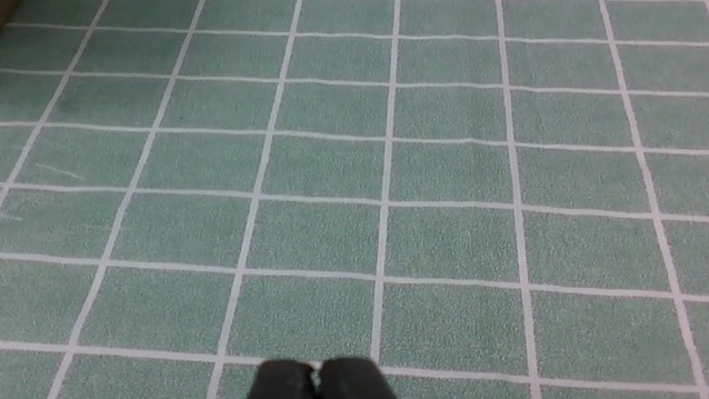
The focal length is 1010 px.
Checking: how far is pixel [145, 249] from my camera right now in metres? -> That's 0.329 meters.
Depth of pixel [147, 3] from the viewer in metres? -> Depth: 0.472 meters.
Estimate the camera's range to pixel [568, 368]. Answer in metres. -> 0.296 meters or so.
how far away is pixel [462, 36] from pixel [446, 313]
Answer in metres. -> About 0.166 meters apart.
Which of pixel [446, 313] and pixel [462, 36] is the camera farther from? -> That would be pixel [462, 36].
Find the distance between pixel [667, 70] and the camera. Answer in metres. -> Maybe 0.413 meters.
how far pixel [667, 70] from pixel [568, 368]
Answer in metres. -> Around 0.166 meters.
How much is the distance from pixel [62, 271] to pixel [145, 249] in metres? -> That's roughly 0.027 meters.
